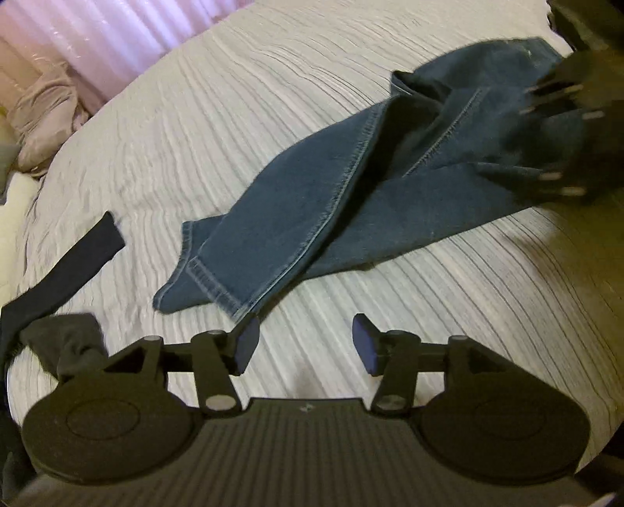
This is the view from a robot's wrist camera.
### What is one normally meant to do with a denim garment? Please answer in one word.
Wear

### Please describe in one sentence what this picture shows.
A pair of dark gripper jaws is positioned above a pale striped bedspread on which a folded blue denim garment lies, with dark clothing to the left and a second dark mechanical device at the upper right.

### The point at column 215, row 158 and the point at column 475, row 363: which one is nearer to the camera?
the point at column 475, row 363

### Looking at this photo, would you say the point at column 124, row 288 is nearer to the camera than the point at column 180, row 463?
no

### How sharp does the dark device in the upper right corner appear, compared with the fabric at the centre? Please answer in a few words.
Blurrier than the fabric

### Give me the depth of the bed @ column 273, row 98. Report lengths in centimeters.
approximately 42.2 centimeters

